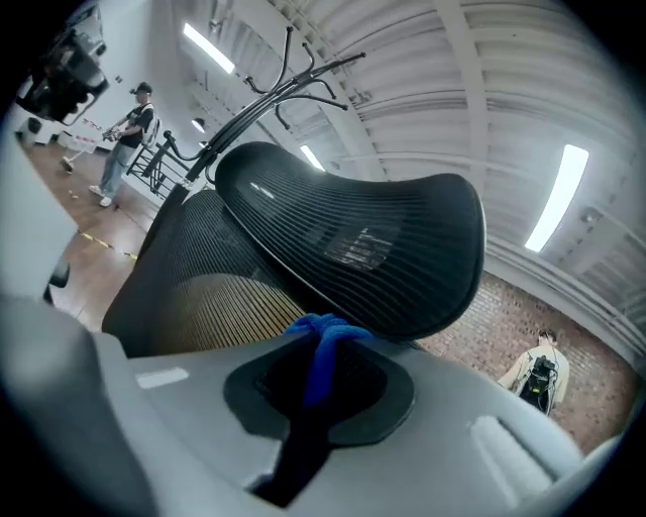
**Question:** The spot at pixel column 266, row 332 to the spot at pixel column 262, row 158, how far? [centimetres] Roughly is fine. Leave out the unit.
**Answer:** 26

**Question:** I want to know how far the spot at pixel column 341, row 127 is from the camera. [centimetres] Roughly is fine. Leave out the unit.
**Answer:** 175

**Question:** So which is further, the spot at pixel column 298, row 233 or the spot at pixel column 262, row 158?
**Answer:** spot at pixel column 262, row 158

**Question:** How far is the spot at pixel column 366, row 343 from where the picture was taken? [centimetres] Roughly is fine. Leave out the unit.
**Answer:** 8

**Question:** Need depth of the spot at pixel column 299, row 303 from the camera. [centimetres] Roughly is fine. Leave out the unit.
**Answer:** 13

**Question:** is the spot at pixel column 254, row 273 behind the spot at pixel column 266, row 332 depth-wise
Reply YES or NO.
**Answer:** YES

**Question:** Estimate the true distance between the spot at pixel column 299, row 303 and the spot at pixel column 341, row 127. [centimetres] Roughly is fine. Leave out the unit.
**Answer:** 245

